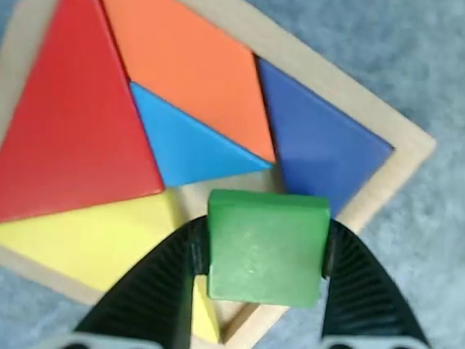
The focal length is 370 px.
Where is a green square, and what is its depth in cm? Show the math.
Position in the image: (268, 246)
Opposite edges: (210, 244), (324, 253)
Span in pixels = √((324 - 210)² + (253 - 244)²) = 114 px
True span ≈ 3.4 cm
Depth = focal length · true span / span in pixels = 370 · 3.4 / 114 = 11.0 cm
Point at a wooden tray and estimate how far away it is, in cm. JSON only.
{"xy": [398, 148], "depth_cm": 11.5}
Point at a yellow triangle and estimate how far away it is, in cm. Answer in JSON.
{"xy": [93, 243], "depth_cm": 12.8}
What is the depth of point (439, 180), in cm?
12.8
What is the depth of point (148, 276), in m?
0.093
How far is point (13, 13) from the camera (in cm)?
10.7
